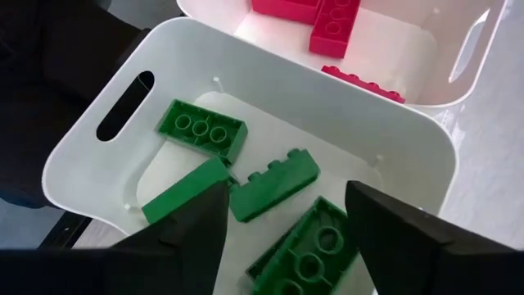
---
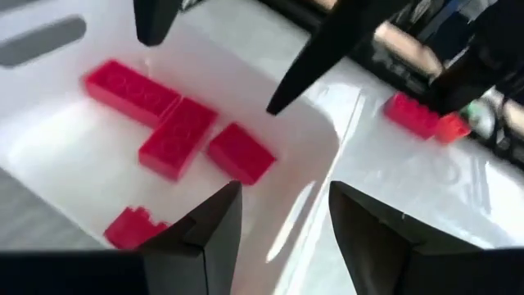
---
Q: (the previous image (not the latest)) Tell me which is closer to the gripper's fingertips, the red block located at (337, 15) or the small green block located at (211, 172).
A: the small green block
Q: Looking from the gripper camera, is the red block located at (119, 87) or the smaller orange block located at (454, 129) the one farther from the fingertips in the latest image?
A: the smaller orange block
